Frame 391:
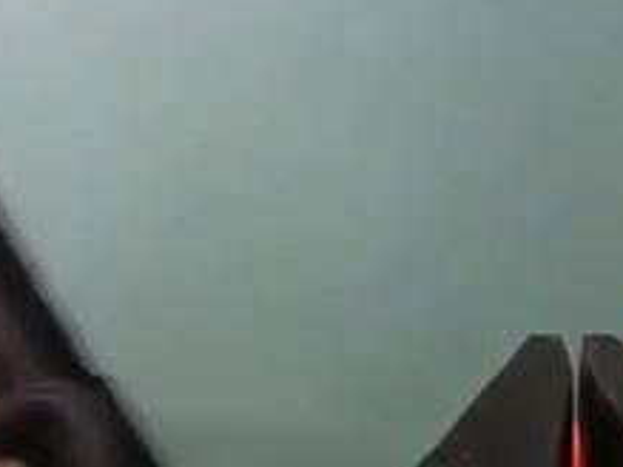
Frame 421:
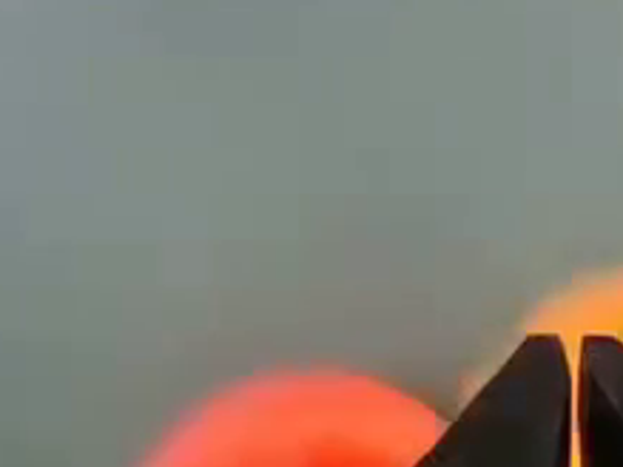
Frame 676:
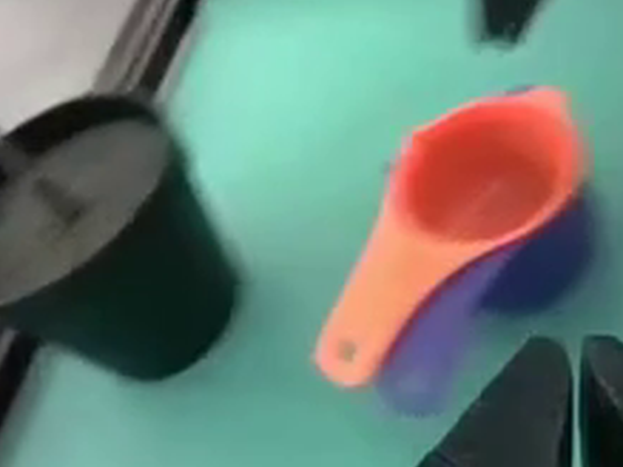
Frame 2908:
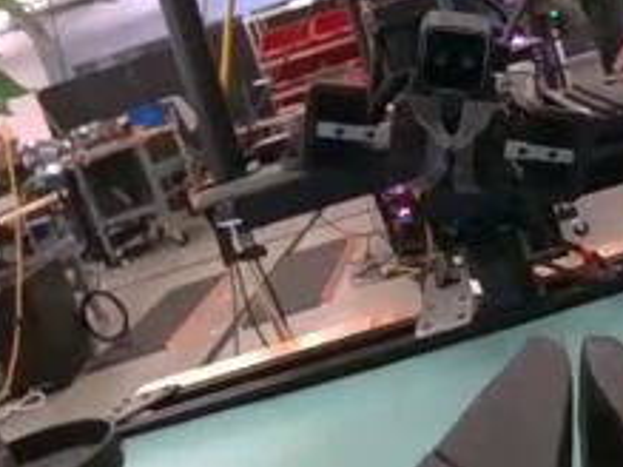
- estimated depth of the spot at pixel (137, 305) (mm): 5682
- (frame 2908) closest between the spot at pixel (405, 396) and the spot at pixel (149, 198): spot at pixel (405, 396)
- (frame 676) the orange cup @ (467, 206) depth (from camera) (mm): 407
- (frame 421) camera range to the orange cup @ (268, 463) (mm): 199
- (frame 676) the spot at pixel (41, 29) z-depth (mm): 2759
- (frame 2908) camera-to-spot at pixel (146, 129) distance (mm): 5251
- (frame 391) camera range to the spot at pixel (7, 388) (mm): 184
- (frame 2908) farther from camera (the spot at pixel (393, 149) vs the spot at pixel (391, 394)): spot at pixel (391, 394)
